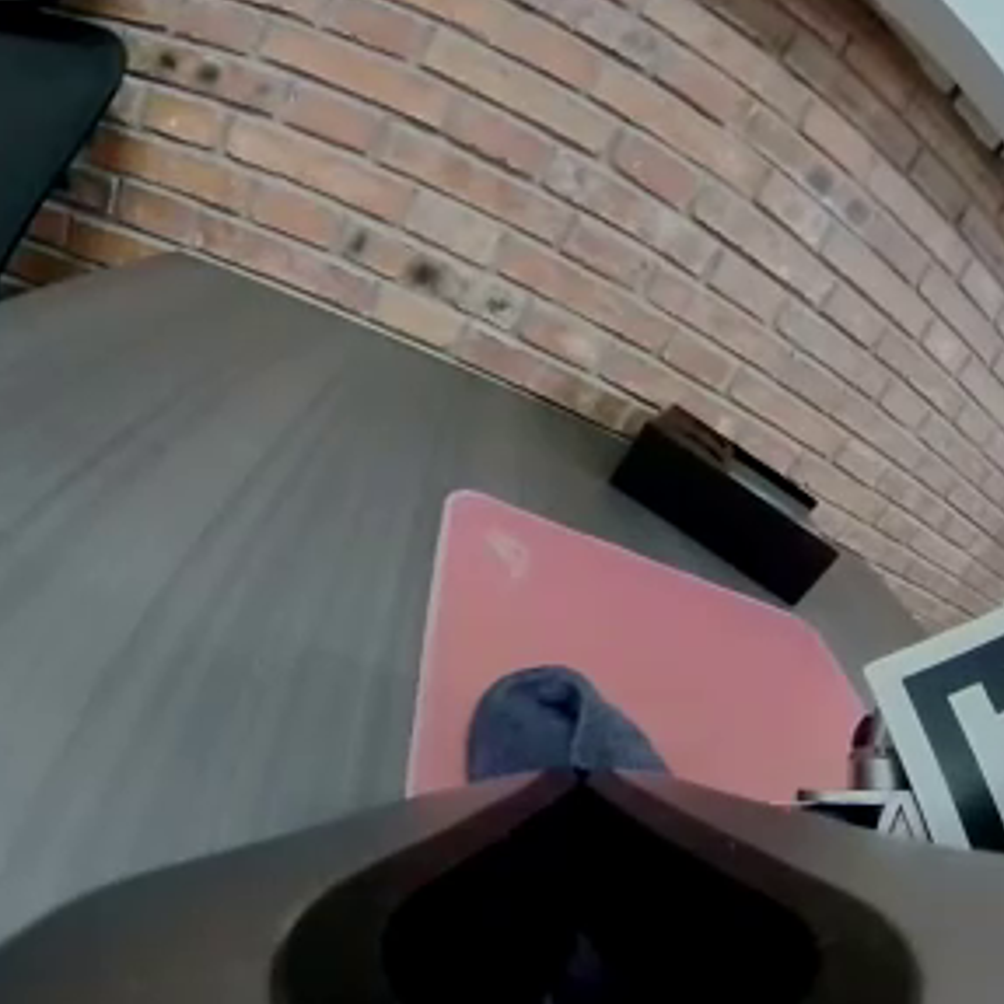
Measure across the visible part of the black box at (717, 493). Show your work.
Actual size ≈ 25.0 cm
Edges: (637, 439), (828, 569)
Size in the image = √((828 - 637)² + (569 - 439)²) = 231 px
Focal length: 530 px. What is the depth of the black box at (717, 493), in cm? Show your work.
Depth = focal length · actual size / size in the image = 530 · 25.0 / 231 = 57.4 cm
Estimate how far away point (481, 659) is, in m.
0.272
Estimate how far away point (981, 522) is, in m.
0.961
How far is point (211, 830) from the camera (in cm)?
14.2
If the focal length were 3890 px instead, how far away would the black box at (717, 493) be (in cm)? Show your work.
Depth = focal length · actual size / size in the image = 3890 · 25.0 / 231 = 421.0 cm
